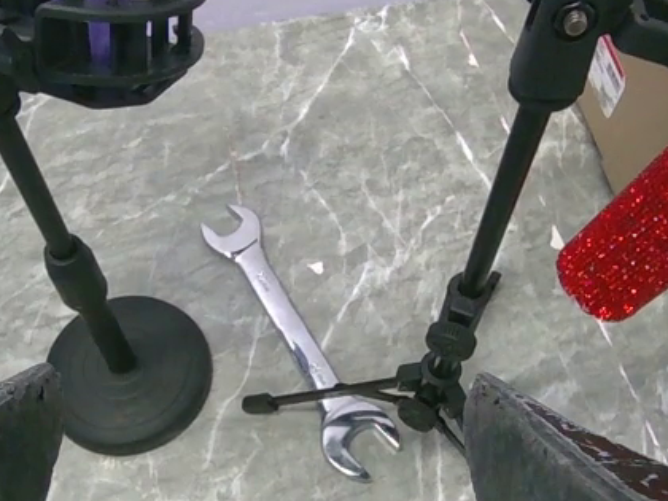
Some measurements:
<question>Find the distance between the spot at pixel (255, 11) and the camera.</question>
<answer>About 0.640 metres.</answer>
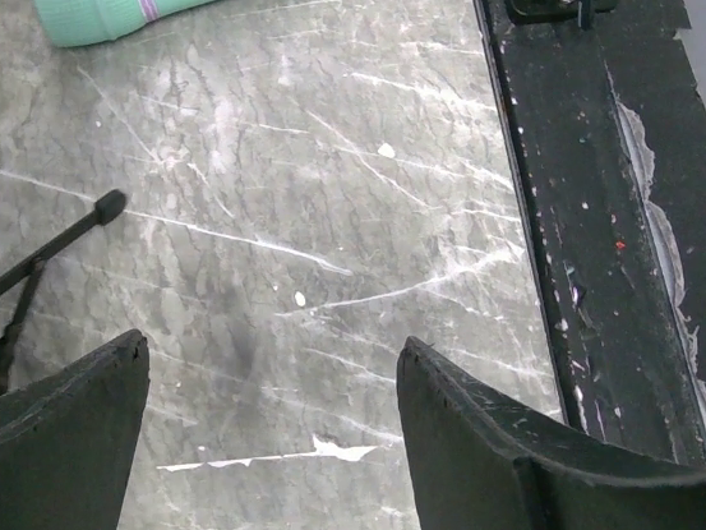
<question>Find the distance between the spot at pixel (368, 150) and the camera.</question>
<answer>About 0.343 metres.</answer>
